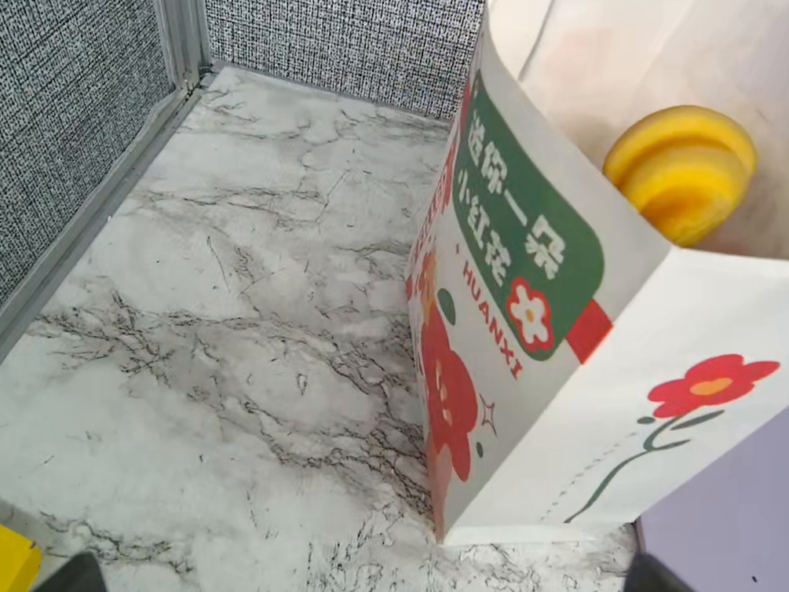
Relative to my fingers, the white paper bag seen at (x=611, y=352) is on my right.
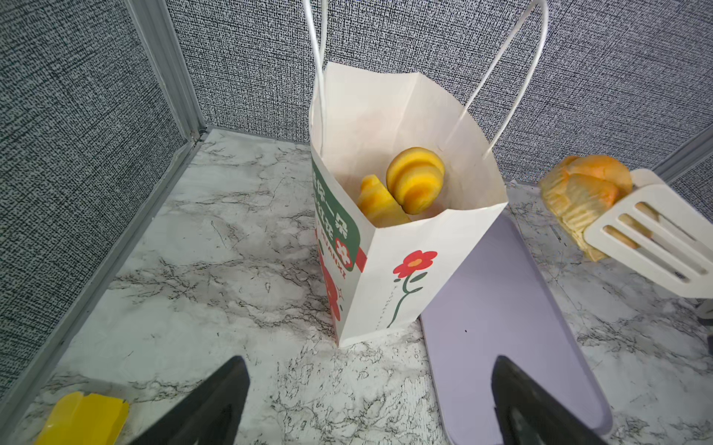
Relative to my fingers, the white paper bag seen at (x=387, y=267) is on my right.
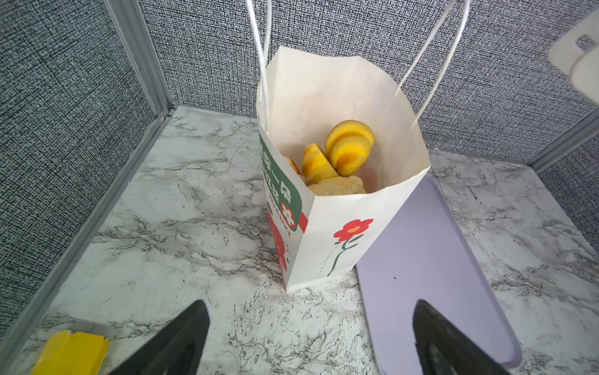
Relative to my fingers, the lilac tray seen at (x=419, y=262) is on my right.
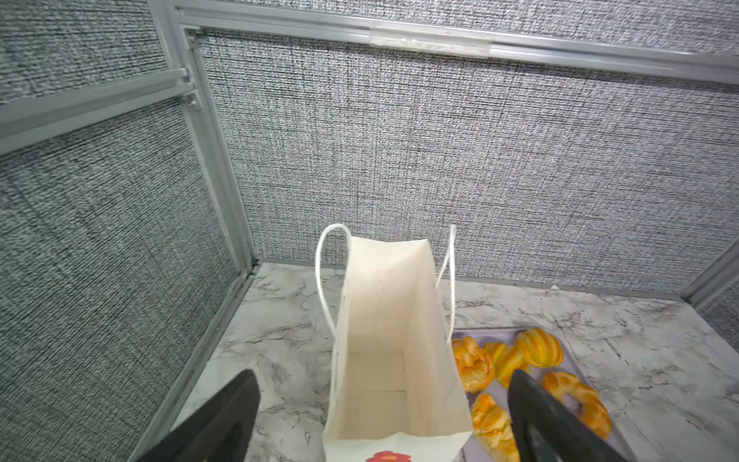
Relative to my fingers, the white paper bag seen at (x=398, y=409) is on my right.
